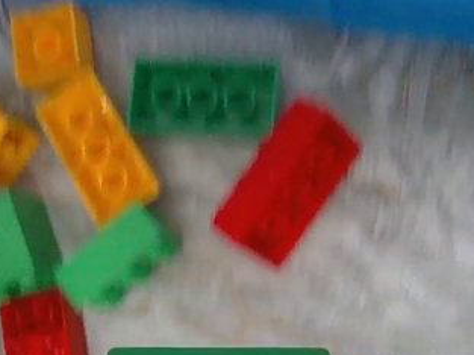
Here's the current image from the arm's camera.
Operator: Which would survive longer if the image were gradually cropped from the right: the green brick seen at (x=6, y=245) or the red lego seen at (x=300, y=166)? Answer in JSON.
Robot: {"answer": "the green brick"}
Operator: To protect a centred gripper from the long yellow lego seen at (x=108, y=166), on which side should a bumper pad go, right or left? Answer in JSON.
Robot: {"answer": "left"}
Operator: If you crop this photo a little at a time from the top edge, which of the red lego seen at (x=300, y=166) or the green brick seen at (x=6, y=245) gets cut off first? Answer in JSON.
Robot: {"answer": "the red lego"}
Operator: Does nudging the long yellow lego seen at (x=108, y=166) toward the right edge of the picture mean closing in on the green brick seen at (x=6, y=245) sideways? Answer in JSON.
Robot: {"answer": "no"}
